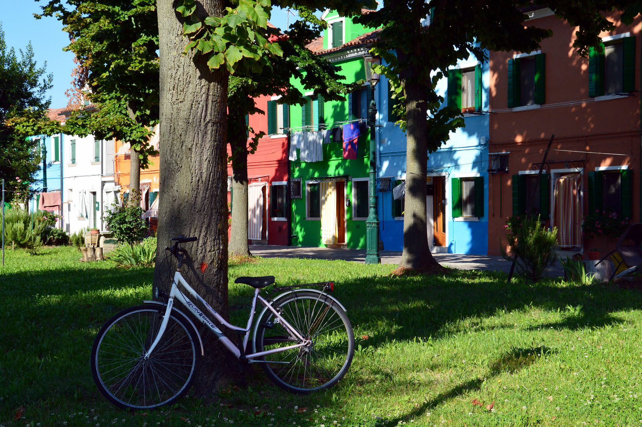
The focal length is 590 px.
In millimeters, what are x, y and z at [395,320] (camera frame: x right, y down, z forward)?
(859, 1244, 6820)

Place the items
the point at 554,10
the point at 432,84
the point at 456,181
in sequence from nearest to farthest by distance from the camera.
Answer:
the point at 554,10
the point at 432,84
the point at 456,181

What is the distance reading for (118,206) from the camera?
605 inches

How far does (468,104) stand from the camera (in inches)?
766

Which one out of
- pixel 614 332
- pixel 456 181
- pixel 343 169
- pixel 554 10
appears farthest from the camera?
pixel 343 169

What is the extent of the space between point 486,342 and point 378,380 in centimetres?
159

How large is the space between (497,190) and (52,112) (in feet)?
110

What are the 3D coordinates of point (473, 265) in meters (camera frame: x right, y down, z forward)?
(3.90, 1.33, 15.03)

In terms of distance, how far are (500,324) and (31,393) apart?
15.6 feet

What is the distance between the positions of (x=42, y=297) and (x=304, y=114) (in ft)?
55.6

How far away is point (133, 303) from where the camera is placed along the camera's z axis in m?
8.07

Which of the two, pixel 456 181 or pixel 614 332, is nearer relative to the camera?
pixel 614 332

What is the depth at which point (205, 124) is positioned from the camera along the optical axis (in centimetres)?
445

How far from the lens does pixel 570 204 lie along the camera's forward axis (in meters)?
16.5

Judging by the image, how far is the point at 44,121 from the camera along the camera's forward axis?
1670 centimetres

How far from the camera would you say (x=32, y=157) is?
86.5 ft

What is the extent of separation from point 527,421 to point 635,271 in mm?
7334

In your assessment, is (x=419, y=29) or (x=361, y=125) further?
(x=361, y=125)

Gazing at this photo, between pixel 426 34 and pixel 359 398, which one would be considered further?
pixel 426 34

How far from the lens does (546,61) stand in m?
17.2

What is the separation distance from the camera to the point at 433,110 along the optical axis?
13.2 meters

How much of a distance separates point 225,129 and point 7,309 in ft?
16.0

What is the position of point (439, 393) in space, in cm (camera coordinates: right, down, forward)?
(87, 132, 433)
